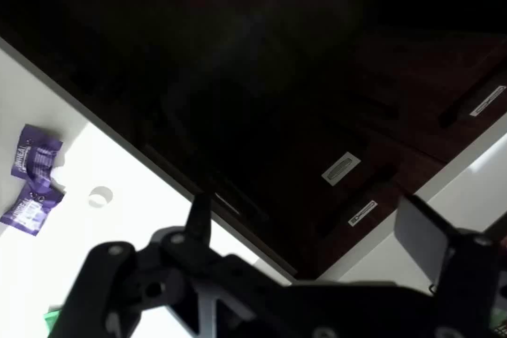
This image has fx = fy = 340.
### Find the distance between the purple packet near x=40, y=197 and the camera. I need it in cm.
About 44.8 centimeters from the camera.

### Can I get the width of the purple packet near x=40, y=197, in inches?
About 1.7 inches.

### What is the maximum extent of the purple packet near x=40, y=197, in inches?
Best guess, 2.6 inches.

